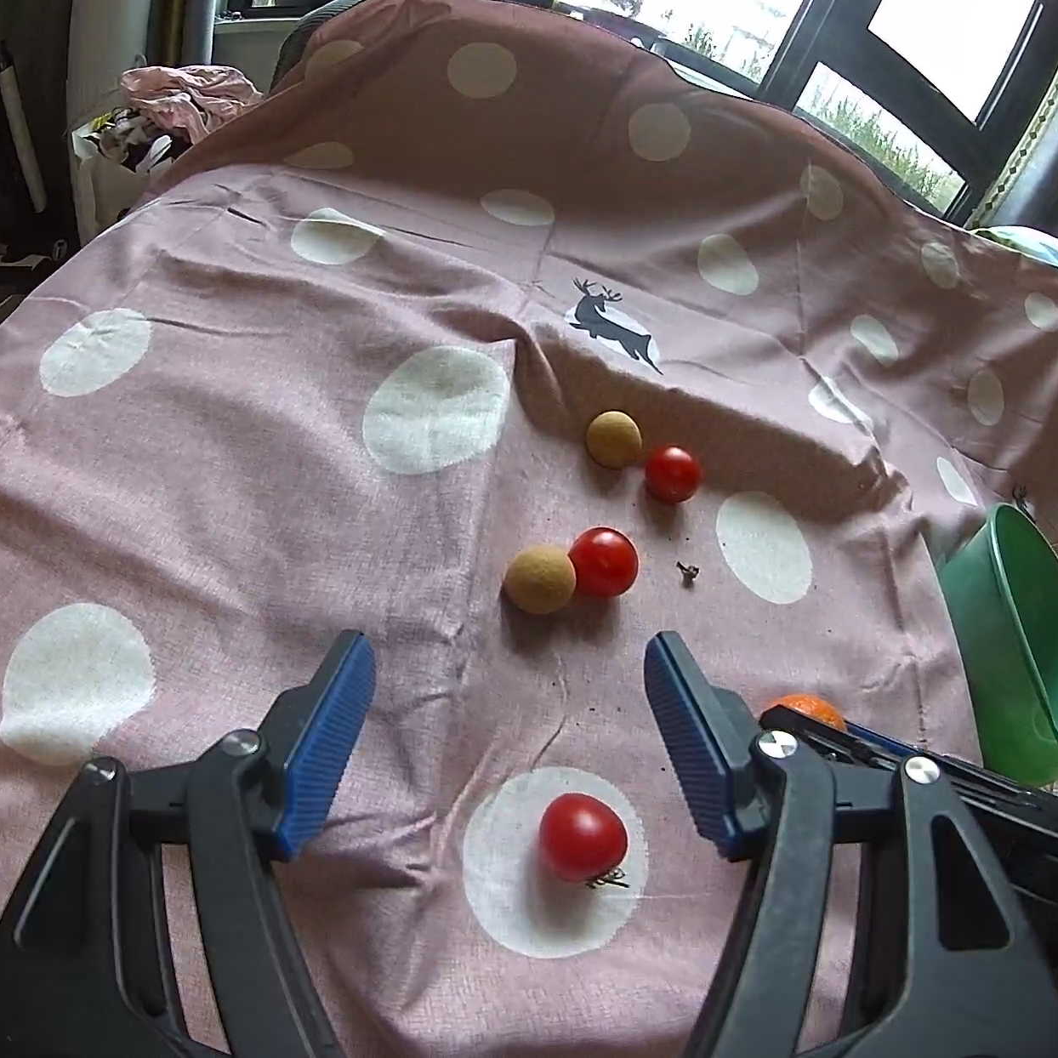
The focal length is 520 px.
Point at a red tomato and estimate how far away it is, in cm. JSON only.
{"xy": [582, 835], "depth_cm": 12.9}
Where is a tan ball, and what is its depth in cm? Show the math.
Location: (539, 580)
Opposite edges: (503, 580), (576, 580)
Size in pixels = 576 − 503 = 73 px
Physical size ≈ 2.7 cm
Distance = focal length × physical size ÷ size in pixels = 520 × 2.7 ÷ 73 = 19.2 cm
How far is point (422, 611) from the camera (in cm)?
15.4
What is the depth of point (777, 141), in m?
0.409
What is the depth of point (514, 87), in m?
0.388
